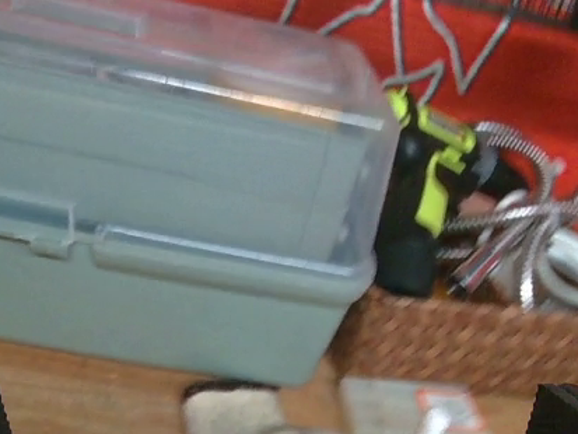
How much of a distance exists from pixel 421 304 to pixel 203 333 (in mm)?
148

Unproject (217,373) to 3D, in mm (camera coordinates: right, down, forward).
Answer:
(-50, 108, 376)

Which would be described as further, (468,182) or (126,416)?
(468,182)

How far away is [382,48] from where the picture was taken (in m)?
0.508

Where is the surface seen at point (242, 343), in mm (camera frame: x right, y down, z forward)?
(-31, 83, 357)

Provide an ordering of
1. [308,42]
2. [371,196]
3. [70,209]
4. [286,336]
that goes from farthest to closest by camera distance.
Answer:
[308,42] > [286,336] > [371,196] > [70,209]

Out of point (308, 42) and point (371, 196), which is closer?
point (371, 196)

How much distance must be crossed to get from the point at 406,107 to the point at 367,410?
24.1 centimetres

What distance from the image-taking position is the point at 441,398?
0.398 meters

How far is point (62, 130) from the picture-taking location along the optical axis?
0.960 feet

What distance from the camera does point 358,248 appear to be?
0.336 metres

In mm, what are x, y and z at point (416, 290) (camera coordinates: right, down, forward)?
(86, 50, 373)

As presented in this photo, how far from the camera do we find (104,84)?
282 mm

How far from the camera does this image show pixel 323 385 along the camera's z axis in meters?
0.405

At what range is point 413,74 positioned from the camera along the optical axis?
1.706 ft

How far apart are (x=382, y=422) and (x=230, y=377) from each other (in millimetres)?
107

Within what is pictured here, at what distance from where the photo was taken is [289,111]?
29.3cm

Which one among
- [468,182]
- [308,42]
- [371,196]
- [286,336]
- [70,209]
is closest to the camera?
[70,209]

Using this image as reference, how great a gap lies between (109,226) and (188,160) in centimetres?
6.1

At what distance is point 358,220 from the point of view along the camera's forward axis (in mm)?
328

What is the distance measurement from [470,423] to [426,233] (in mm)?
136

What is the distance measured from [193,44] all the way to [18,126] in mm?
113
